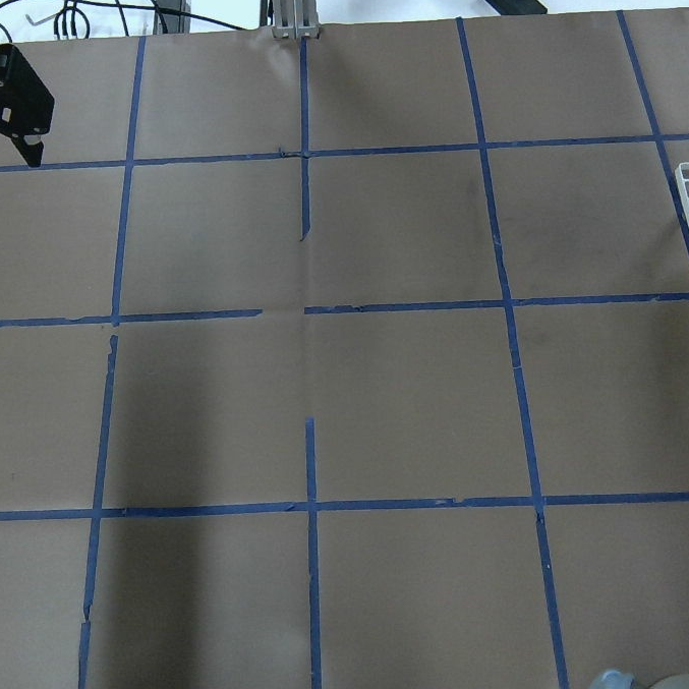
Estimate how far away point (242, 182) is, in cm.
97.0
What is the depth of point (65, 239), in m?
0.948
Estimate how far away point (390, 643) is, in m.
0.721
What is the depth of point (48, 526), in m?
0.794
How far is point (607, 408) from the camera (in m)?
0.810
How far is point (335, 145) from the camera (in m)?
0.986
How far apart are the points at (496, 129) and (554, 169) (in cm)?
9.8
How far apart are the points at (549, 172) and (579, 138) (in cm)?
6.9
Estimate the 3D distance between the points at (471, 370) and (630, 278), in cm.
23.4
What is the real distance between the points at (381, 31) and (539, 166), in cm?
32.2
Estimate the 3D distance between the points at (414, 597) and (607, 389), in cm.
32.6
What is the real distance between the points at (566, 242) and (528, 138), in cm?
16.7
